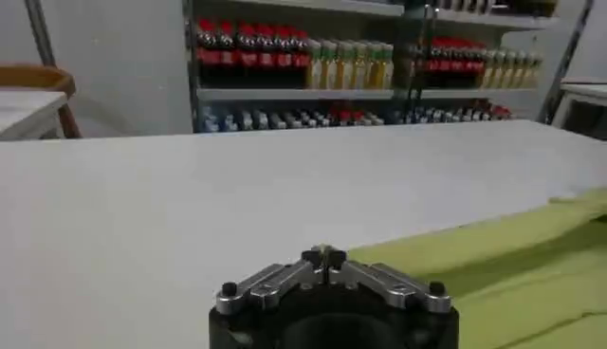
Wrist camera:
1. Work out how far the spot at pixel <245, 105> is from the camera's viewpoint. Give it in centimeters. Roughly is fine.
roughly 151 centimeters
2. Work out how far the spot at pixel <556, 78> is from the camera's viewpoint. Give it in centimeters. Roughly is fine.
roughly 245 centimeters
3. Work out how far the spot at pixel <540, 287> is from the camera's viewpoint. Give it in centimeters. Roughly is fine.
roughly 27 centimeters
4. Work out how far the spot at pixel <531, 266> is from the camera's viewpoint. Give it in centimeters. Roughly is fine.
roughly 30 centimeters
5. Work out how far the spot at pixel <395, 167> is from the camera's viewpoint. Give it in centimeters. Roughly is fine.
roughly 50 centimeters
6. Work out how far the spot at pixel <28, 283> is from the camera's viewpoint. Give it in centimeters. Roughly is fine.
roughly 24 centimeters
